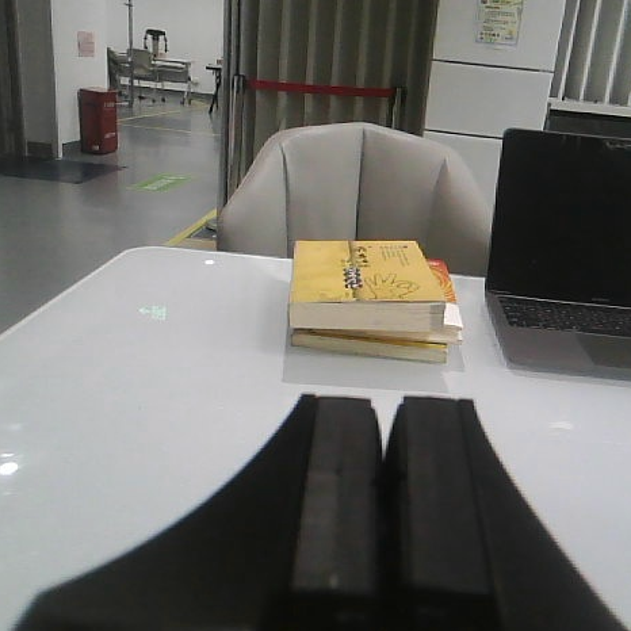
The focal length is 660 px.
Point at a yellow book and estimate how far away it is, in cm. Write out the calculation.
Location: (351, 283)
Opposite edges: (292, 284), (439, 286)
Span in pixels = √((439 − 292)² + (286 − 284)²) = 147 px
Physical span ≈ 14.1 cm
Depth = focal length × physical span ÷ span in pixels = 660 × 14.1 ÷ 147 = 63.3 cm
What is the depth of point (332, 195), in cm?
116.7
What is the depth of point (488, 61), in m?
2.98
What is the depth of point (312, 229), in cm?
114.9
